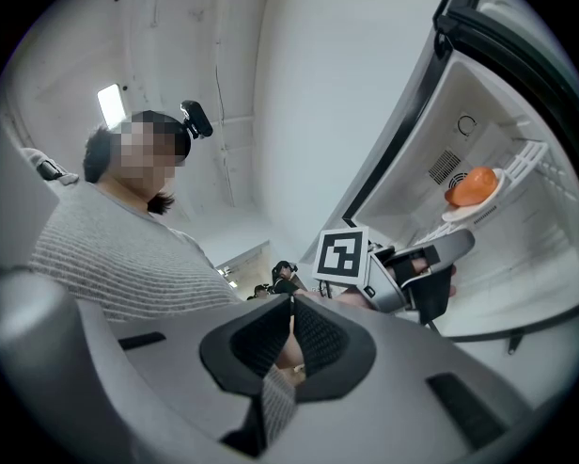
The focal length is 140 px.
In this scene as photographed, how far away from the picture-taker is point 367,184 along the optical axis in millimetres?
259

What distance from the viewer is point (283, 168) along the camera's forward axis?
1500 millimetres

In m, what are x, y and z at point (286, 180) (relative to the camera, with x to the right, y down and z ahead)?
(-0.038, -0.598, 1.576)

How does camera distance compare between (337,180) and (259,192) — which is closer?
(337,180)

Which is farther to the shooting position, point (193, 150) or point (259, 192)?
point (259, 192)

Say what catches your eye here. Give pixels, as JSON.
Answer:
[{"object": "plate", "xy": [465, 210]}]

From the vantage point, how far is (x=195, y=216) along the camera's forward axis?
7.410 feet

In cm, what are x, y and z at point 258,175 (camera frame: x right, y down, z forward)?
(-48.2, -86.2, 204.4)

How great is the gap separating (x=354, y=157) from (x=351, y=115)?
28.1cm

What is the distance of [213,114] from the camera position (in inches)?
46.43

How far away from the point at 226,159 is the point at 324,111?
4.743ft

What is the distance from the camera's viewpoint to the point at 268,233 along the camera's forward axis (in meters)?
2.40

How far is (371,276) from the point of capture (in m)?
0.12

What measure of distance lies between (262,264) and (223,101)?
136.64 inches

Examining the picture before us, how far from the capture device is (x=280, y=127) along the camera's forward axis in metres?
1.21

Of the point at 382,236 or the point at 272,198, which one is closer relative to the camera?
the point at 382,236

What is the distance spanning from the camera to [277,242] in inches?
92.43

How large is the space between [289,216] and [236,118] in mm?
1387
